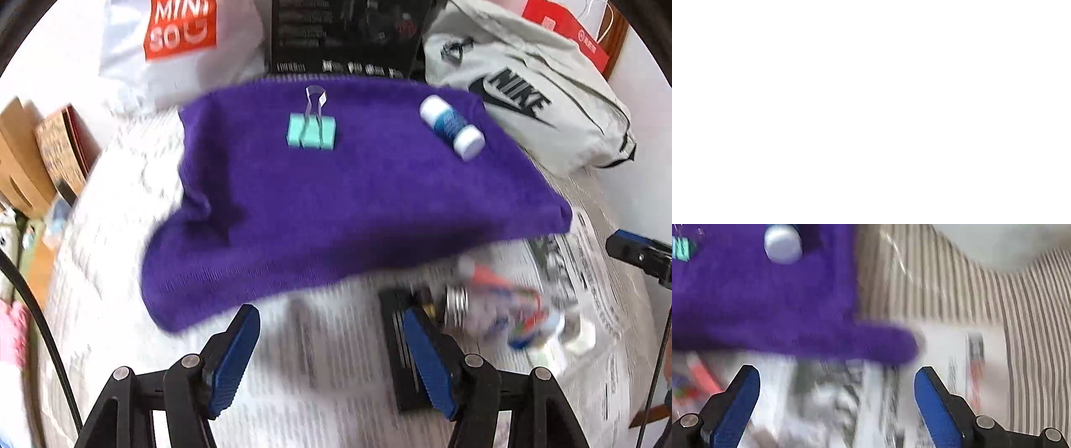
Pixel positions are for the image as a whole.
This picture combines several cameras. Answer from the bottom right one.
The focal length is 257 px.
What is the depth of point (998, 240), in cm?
18.6
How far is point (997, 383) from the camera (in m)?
0.160
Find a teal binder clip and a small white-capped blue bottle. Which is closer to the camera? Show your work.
Teal binder clip: at (681, 248), depth ≈ 29.2 cm
Small white-capped blue bottle: at (783, 227), depth ≈ 24.0 cm
Comparison: 24.0 < 29.2
Closer: small white-capped blue bottle
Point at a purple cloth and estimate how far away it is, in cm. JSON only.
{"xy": [740, 299], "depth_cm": 24.6}
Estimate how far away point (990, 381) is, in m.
0.162
